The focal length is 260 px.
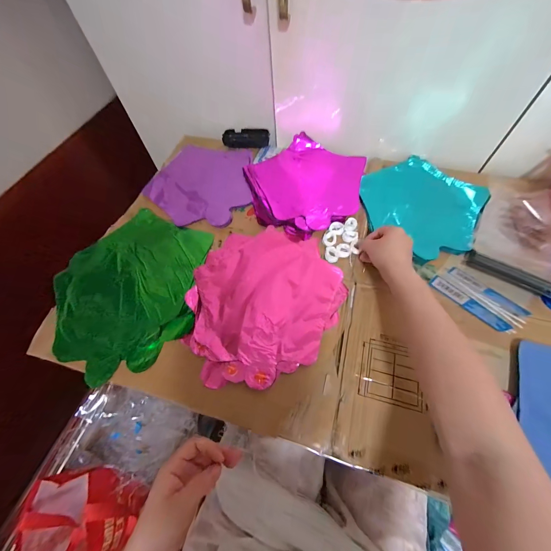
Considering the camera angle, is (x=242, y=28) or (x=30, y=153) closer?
(x=242, y=28)

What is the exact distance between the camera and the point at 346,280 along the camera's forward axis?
433 mm

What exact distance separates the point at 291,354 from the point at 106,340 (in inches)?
11.29

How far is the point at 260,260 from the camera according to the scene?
452mm

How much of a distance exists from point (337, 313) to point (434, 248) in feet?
0.675

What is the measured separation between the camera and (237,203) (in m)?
0.524

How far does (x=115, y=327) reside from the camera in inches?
16.06

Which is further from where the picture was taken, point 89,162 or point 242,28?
point 89,162

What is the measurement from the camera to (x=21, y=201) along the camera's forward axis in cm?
66.8

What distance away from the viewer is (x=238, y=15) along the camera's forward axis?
502 millimetres

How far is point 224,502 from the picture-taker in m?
0.419

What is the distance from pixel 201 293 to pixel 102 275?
0.620 feet

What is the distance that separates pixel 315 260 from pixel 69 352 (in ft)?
1.365

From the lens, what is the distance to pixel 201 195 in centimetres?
53.3

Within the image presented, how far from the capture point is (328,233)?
18.61 inches

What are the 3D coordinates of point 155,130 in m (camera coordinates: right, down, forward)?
(-0.392, -0.475, 0.844)

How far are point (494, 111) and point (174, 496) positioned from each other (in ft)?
2.495

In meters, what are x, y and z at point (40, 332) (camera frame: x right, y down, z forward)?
(-0.390, 0.094, 0.427)

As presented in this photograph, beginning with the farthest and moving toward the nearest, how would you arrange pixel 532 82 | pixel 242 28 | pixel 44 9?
pixel 44 9 → pixel 242 28 → pixel 532 82

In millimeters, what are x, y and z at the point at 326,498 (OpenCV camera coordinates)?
(87, 379, 438)

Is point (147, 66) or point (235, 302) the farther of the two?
point (147, 66)

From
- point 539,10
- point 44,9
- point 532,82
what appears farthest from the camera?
point 44,9
